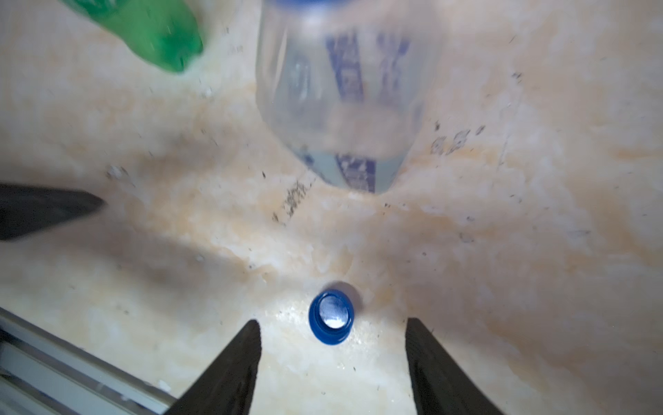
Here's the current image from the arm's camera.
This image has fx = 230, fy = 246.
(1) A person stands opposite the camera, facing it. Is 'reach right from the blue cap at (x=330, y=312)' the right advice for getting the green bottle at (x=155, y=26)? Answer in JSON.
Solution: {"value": "yes"}
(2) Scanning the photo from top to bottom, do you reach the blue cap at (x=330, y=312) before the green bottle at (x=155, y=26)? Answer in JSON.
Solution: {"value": "no"}
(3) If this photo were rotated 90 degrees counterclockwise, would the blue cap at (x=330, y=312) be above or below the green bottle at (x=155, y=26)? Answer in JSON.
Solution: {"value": "above"}
